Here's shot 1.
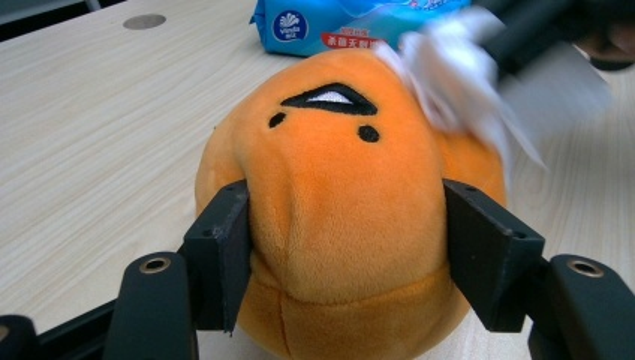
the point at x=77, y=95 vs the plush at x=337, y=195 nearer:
the plush at x=337, y=195
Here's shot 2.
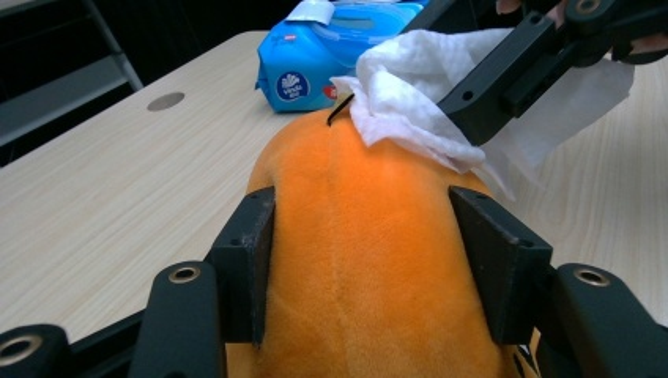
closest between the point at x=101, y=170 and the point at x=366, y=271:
the point at x=366, y=271
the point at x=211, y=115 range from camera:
15 in
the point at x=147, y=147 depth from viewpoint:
14 in
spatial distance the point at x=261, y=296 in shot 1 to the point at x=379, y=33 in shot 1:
11 in
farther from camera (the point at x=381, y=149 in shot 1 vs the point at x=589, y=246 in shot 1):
the point at x=589, y=246 in shot 1
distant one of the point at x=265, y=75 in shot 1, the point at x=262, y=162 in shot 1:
the point at x=265, y=75 in shot 1
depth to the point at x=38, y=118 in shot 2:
63 in
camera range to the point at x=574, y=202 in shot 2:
8 in
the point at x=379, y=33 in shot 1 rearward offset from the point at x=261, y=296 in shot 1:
8 in
